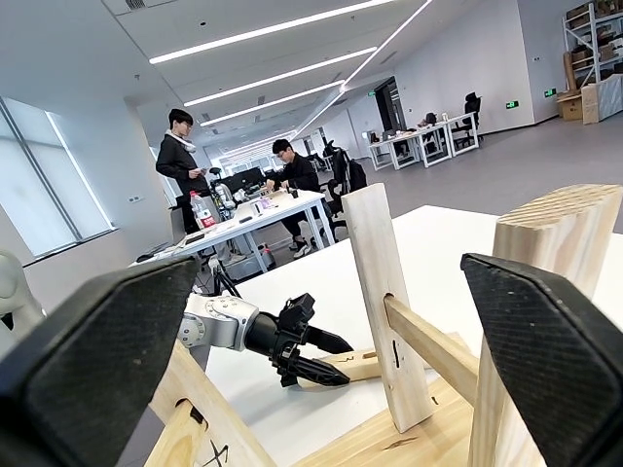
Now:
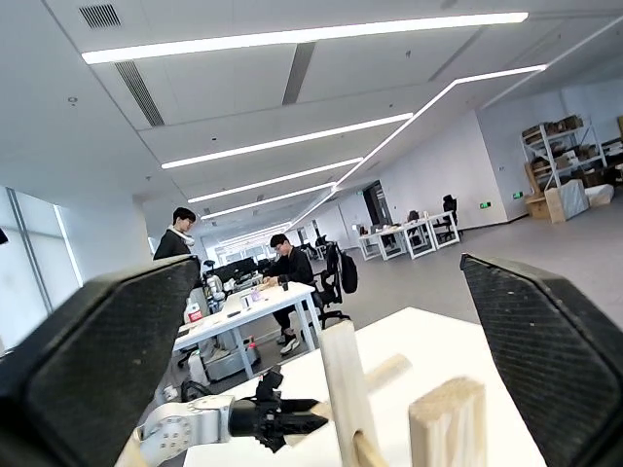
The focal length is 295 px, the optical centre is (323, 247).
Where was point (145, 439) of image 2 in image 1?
hidden
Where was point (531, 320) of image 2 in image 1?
on the gripper
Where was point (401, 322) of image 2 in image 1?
[418, 219]
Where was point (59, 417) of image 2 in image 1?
on the gripper
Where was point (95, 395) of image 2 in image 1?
on the gripper
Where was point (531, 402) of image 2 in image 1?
on the gripper
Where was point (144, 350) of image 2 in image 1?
on the gripper
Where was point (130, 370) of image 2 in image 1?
on the gripper
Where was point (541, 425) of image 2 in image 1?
on the gripper
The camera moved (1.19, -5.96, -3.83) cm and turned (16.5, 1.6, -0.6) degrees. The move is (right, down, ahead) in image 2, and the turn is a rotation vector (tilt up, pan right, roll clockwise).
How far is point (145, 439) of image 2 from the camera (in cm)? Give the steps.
In image 1: hidden, so can't triangulate
Depth by eye ≈ 40.2 cm
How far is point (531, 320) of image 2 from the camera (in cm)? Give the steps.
In image 1: it moves with the camera, so can't triangulate
Depth by eye ≈ 6.6 cm
